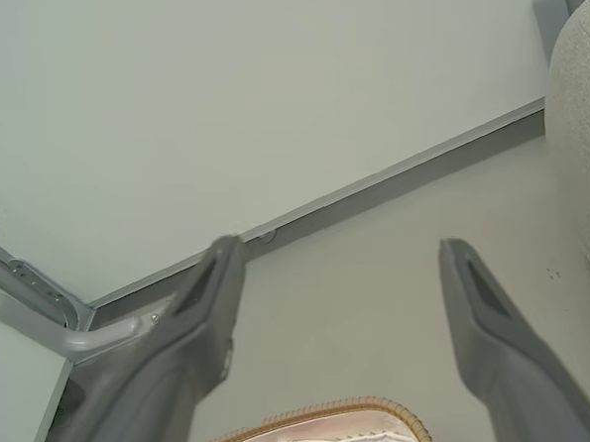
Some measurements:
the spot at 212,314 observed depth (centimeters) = 9
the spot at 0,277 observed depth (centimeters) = 87
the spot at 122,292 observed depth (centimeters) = 96
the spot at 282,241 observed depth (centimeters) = 91
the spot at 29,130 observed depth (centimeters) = 72
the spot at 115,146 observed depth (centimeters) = 74
